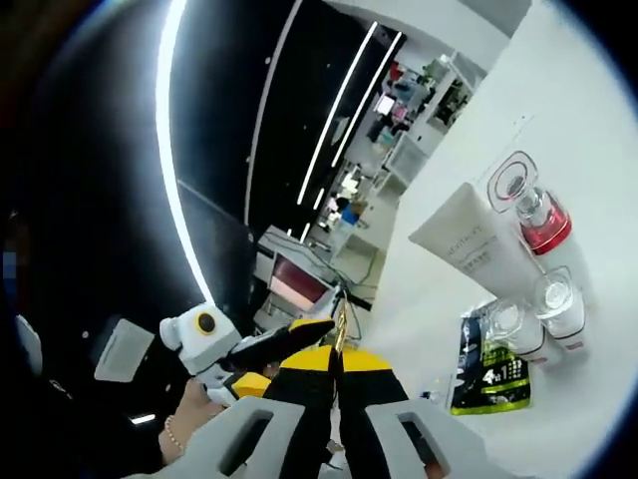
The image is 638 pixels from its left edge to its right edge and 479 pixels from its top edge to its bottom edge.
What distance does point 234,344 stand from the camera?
0.213 meters

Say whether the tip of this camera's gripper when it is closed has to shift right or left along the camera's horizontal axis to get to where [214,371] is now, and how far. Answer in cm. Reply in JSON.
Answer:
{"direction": "left", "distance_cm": 13.0}

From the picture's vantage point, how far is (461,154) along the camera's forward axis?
1.839 feet

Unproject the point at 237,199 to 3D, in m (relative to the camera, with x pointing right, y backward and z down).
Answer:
(-1.613, -3.287, -0.851)

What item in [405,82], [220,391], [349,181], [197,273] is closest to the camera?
[220,391]

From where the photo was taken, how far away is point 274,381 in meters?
0.067

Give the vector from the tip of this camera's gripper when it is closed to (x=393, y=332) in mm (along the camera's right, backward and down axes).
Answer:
(134, -331, 144)

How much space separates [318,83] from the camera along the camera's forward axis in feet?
9.900

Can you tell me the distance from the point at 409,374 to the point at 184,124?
251.3cm

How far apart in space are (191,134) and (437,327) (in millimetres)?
2564

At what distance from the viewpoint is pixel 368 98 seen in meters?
4.324

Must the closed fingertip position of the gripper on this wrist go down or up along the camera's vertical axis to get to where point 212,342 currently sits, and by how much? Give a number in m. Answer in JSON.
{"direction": "down", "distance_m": 0.048}

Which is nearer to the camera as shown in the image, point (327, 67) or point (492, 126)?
point (492, 126)

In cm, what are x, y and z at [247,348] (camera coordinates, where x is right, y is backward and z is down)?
(-9.1, -19.7, 10.8)

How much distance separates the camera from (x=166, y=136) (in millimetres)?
1128

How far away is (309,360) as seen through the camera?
0.086m

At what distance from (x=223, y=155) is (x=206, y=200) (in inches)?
93.66

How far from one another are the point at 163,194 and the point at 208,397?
2.384 meters

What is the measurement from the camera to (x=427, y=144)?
6.078 ft

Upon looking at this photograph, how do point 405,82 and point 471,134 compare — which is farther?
point 405,82

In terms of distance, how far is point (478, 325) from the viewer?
0.223 m

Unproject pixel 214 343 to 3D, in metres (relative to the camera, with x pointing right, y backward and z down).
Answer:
(-0.129, -0.189, 0.104)

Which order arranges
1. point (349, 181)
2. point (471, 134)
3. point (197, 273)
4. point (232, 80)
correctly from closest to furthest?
point (471, 134) → point (232, 80) → point (197, 273) → point (349, 181)

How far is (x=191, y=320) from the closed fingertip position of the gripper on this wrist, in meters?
0.174

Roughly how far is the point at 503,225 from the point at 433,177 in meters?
0.780

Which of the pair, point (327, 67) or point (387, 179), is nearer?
point (387, 179)

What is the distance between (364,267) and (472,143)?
331.5 cm
